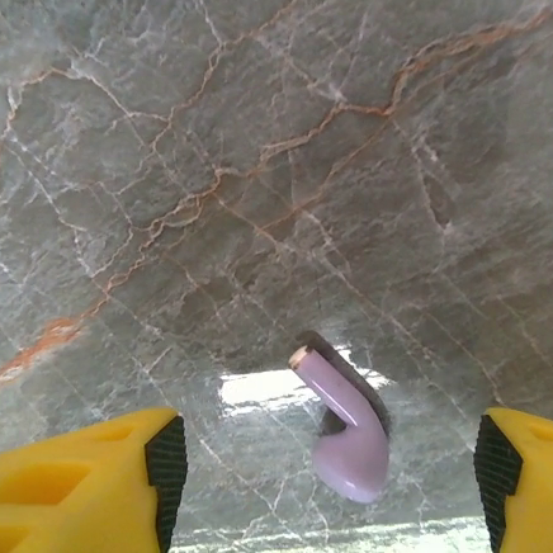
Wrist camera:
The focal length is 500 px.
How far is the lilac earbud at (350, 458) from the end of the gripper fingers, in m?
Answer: 0.013
